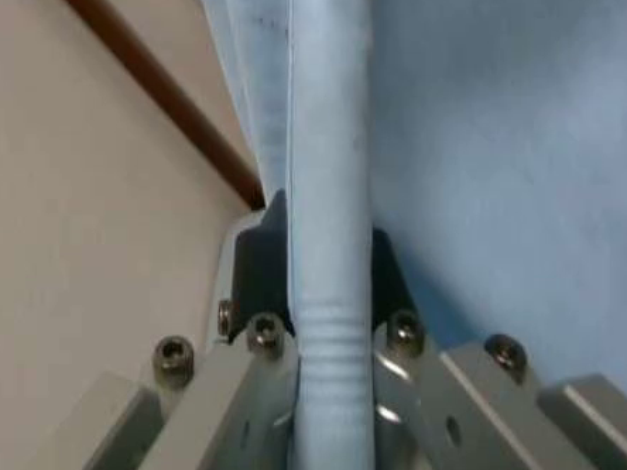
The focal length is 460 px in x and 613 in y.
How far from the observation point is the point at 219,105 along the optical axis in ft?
3.46

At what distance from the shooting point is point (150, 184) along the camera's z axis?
76.6 centimetres

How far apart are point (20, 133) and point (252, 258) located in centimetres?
61.9

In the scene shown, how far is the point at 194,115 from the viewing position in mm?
793

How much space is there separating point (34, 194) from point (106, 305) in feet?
0.49

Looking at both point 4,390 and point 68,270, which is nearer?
point 4,390

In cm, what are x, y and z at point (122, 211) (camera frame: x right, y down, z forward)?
(-30.2, -2.8, 69.4)

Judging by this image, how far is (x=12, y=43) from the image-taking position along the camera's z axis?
2.031 ft

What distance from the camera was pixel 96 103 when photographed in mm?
721

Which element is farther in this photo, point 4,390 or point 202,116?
point 202,116

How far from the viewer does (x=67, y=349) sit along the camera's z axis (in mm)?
549

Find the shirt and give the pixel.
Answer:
(329,165)

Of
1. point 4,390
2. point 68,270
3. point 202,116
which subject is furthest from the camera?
point 202,116

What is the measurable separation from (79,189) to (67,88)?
0.450ft

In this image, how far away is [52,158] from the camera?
61.7cm

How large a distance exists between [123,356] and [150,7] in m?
0.61

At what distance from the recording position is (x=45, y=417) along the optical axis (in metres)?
0.50

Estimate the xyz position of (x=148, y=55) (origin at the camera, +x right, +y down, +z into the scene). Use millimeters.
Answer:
(-277, -226, 741)
